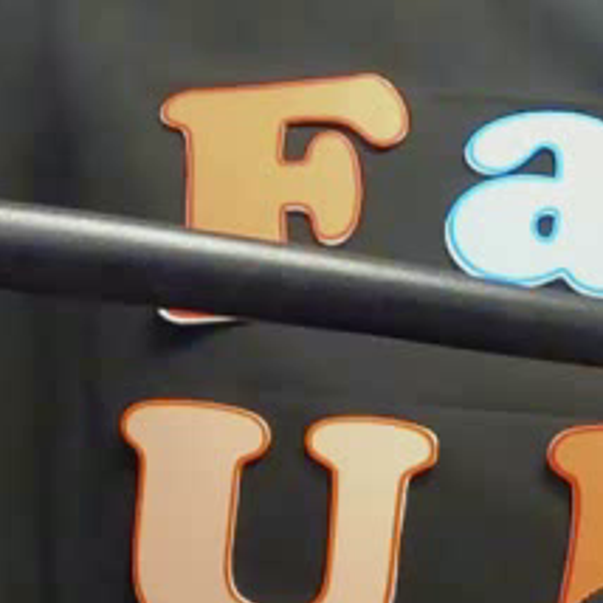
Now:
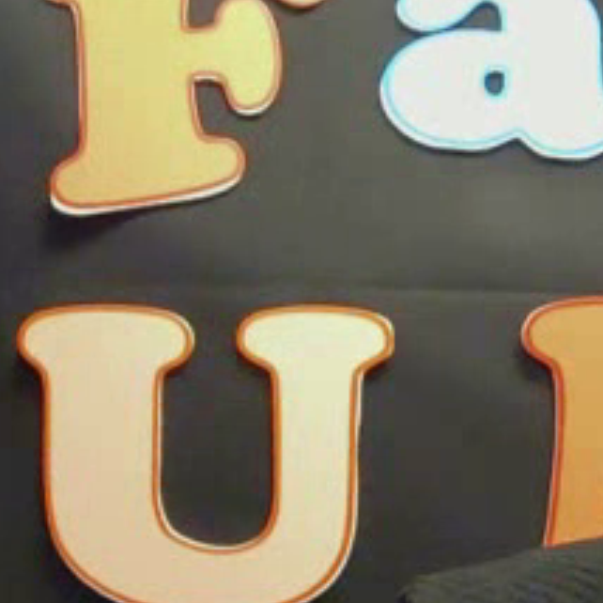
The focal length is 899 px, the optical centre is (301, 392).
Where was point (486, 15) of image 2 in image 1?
[543, 160]
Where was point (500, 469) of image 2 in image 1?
[518, 564]
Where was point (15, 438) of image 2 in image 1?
[112, 508]
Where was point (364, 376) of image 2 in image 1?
[411, 479]
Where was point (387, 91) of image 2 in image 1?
[451, 229]
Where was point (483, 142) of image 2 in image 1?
[531, 279]
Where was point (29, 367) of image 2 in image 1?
[129, 450]
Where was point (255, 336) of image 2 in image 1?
[321, 439]
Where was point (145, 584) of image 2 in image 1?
out of view
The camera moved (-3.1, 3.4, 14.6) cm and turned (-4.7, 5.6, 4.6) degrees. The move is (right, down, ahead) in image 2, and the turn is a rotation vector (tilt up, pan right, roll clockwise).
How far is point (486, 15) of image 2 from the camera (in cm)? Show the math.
In image 1: (543, 160)
Lens distortion: too large to triangulate
Estimated depth ≈ 85.1 cm
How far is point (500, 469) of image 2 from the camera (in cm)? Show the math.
In image 1: (518, 564)
Lens distortion: too large to triangulate
Estimated depth ≈ 80.8 cm
